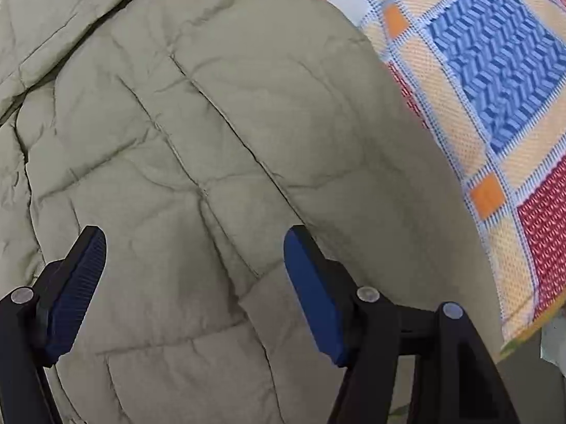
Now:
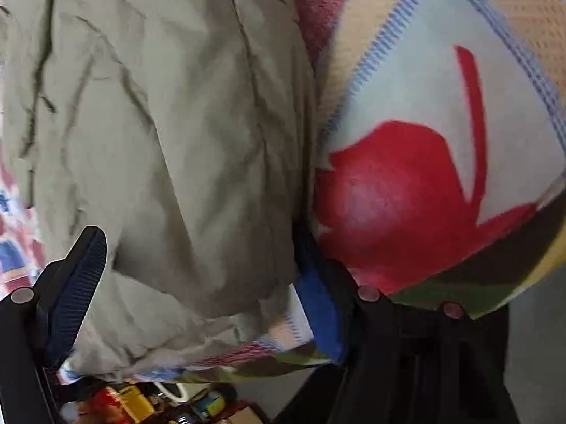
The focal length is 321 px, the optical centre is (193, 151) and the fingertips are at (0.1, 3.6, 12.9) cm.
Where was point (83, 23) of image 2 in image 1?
[126, 91]
